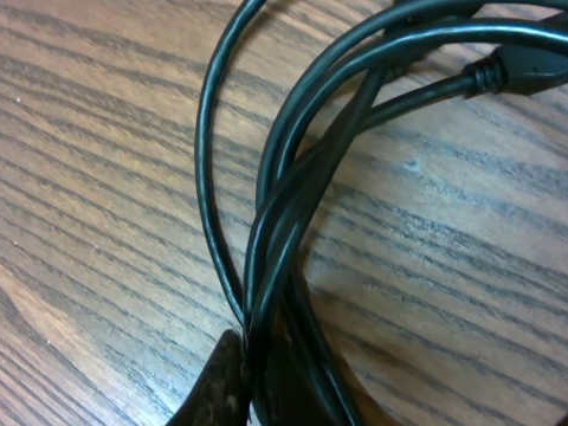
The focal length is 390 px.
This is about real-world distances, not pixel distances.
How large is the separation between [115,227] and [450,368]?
11.1 cm

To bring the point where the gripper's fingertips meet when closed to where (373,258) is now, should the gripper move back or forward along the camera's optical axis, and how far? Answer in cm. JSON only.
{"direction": "forward", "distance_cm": 1.8}

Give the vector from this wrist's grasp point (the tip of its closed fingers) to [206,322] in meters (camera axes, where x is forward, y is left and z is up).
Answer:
(0.026, 0.020, 0.000)

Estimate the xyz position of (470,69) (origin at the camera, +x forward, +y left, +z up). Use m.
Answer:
(0.106, -0.050, 0.039)

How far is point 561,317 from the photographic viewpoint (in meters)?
0.11

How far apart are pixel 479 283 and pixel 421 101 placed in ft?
0.17

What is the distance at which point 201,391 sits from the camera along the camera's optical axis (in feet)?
0.21

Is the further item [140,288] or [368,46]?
[140,288]

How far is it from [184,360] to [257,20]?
0.11 metres

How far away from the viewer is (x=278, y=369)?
73 mm

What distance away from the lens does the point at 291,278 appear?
11.3 centimetres

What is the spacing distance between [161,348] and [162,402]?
18 mm

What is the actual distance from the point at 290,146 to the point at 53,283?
9.5 centimetres

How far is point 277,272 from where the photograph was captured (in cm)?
10.1

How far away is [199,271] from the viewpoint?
12.1 centimetres

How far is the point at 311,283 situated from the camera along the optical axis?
11.6cm

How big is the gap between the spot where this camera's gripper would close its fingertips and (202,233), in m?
0.04

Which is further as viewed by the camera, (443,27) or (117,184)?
(117,184)

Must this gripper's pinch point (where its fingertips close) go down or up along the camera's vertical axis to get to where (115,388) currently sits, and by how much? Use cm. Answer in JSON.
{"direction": "down", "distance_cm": 2.5}

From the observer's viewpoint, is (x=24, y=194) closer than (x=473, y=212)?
No

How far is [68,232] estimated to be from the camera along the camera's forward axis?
0.421ft

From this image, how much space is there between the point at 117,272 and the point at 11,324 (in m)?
0.05

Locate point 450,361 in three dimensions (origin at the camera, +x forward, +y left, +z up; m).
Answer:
(0.111, -0.047, -0.042)

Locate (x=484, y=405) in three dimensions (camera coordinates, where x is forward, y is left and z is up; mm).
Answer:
(109, -56, -54)

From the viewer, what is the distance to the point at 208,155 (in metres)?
0.12
